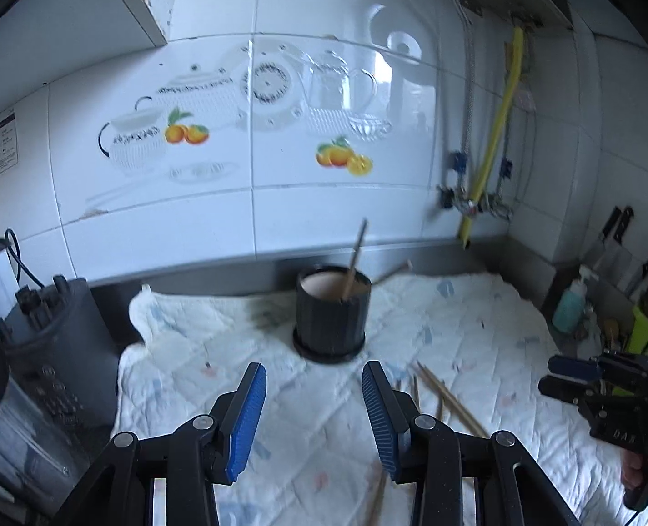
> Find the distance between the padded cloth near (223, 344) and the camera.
It's 40.8 centimetres away.
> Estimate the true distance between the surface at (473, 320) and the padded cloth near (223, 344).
My estimate is 46.6 centimetres.
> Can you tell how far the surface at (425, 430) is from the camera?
It's roughly 6.7 centimetres from the lens.
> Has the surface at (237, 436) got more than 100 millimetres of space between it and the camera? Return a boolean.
False
